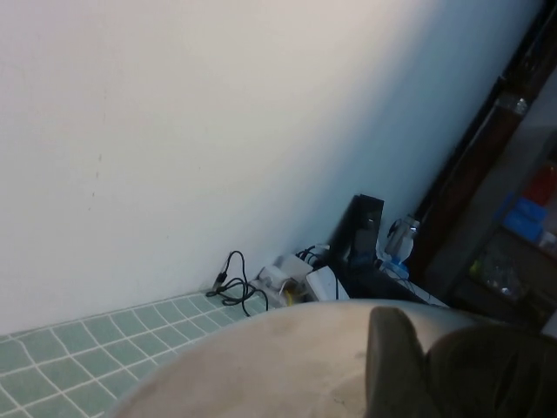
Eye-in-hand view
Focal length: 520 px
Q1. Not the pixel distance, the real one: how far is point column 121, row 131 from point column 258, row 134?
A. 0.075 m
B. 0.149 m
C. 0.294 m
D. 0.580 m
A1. C.

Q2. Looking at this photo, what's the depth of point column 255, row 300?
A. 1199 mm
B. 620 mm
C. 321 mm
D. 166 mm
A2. A.

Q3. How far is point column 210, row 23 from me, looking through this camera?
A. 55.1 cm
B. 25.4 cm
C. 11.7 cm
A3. A.

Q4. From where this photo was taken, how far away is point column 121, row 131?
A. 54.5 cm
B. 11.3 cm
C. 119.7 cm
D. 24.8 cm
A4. A.

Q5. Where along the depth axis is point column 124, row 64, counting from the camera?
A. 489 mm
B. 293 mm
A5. A.

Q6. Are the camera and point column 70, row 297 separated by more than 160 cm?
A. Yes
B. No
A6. B.

